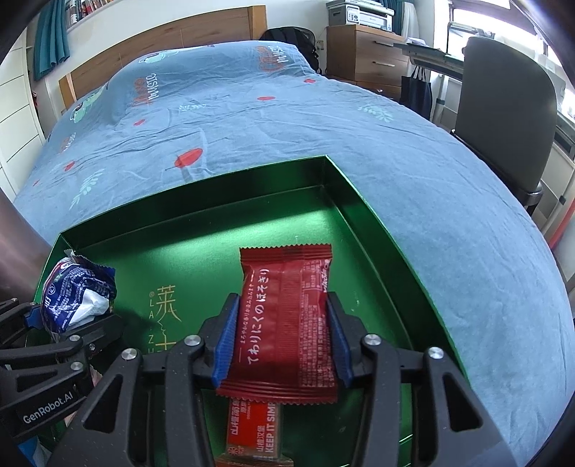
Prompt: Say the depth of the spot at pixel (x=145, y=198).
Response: 0.17 m

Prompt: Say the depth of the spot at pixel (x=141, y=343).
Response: 0.11 m

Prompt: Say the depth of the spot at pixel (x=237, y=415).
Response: 0.08 m

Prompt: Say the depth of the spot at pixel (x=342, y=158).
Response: 0.22 m

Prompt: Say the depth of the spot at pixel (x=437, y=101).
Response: 1.02 m

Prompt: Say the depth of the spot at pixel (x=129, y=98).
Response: 0.61 m

